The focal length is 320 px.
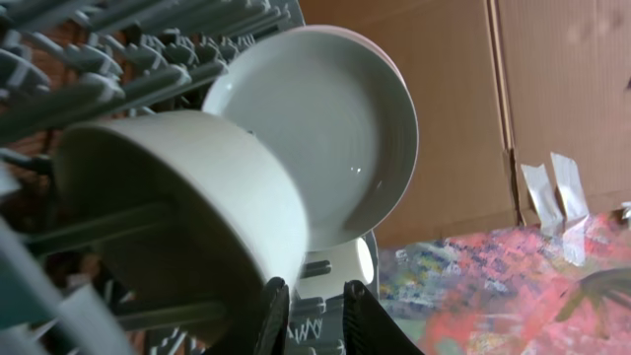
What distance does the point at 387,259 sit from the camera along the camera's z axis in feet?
3.172

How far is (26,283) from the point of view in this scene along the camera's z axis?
0.258 feet

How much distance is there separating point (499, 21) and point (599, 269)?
0.721 metres

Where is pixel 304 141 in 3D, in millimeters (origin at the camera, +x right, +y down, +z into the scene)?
(-11, -32, 283)

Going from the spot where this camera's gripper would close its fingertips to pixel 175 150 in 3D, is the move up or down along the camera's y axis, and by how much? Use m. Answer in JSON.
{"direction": "up", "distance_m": 0.044}

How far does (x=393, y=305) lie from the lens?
102.2 centimetres

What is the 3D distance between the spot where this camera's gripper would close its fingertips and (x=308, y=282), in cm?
28.7

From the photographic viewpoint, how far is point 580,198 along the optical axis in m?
0.793

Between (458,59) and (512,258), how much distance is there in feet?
1.883

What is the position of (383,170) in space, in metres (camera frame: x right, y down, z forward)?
(0.061, -0.008, 0.294)

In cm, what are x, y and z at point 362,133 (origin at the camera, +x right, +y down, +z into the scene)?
(4.1, -4.0, 28.7)

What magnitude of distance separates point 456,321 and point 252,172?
108.6 centimetres

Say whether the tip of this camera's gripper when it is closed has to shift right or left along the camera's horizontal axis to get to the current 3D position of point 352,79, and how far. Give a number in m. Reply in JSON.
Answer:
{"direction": "right", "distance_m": 0.031}

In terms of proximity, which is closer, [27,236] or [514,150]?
[27,236]

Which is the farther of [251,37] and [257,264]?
[251,37]

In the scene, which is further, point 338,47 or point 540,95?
point 540,95

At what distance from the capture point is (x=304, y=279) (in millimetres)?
370

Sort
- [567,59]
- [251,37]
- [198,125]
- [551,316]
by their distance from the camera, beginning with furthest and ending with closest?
[551,316] > [567,59] > [251,37] > [198,125]

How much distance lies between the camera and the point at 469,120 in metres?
0.776

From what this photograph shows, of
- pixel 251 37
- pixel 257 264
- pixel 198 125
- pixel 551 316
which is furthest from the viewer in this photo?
pixel 551 316

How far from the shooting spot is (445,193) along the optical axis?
2.800ft

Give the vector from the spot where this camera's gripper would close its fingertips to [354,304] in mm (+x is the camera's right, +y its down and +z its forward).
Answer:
(10, -3, -16)

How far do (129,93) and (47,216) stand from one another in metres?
0.073

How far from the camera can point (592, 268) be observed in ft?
2.846

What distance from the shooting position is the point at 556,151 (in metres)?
0.765

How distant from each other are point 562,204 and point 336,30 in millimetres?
842

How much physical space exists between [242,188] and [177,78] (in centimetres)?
7.5
